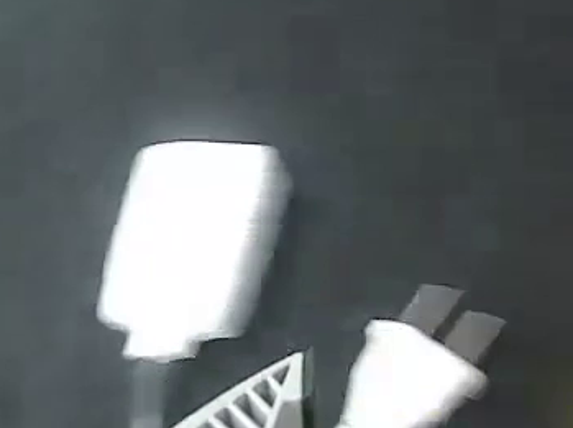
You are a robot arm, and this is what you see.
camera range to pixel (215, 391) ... 0.192 metres
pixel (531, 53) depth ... 0.203 metres
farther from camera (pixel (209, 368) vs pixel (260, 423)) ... pixel (209, 368)
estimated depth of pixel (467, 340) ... 0.178 metres
